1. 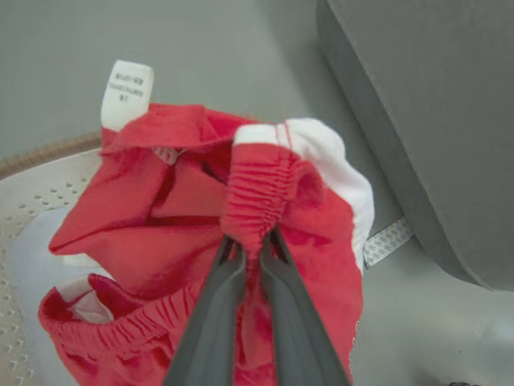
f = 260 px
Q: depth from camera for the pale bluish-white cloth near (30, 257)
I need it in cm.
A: about 23.4 cm
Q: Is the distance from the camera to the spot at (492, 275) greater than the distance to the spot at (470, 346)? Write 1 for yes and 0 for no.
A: 0
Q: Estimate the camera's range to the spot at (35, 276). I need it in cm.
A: about 23.1 cm
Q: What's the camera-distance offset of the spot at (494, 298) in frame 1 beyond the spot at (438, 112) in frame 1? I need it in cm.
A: about 12.8 cm
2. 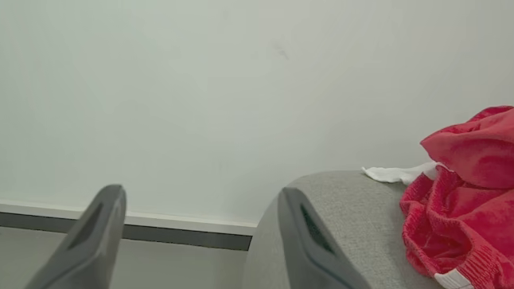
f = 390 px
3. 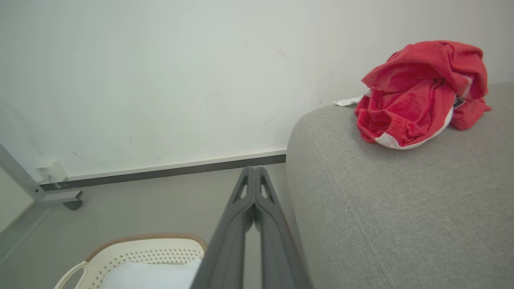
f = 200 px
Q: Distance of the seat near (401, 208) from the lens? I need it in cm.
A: about 21.9 cm
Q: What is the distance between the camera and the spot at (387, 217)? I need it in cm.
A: about 22.1 cm
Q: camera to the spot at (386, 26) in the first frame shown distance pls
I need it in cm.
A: about 33.8 cm
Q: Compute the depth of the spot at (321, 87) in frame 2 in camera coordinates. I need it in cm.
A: about 71.9 cm
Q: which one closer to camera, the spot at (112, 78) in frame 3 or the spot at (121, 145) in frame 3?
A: the spot at (112, 78) in frame 3
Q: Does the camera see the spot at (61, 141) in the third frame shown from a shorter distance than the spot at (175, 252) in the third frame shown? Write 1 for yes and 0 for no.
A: 0
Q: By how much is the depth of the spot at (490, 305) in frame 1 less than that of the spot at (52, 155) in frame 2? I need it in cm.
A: 29.7 cm
